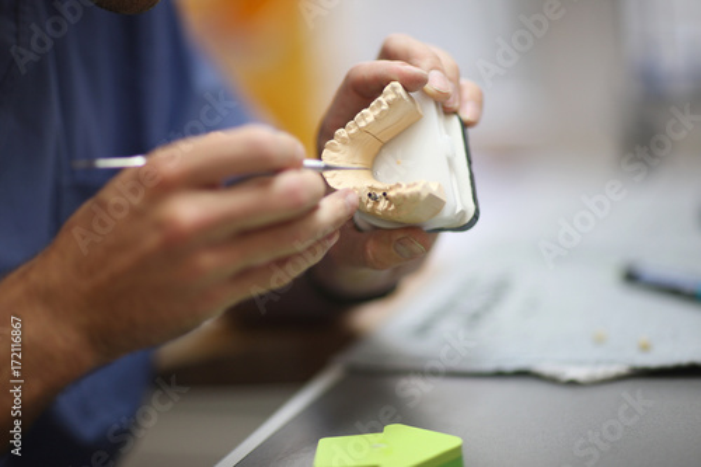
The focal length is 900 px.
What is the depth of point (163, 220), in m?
0.34
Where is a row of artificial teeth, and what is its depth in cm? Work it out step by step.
Position in the image: (369, 114)
Endpoints: (338, 142), (400, 86)
Size in pixels = √((400 - 338)² + (142 - 86)²) = 84 px
Actual size ≈ 4.0 cm
Depth = focal length · actual size / size in pixels = 900 · 4.0 / 84 = 42.9 cm
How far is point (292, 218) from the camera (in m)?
0.36
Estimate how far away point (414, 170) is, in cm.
43.7
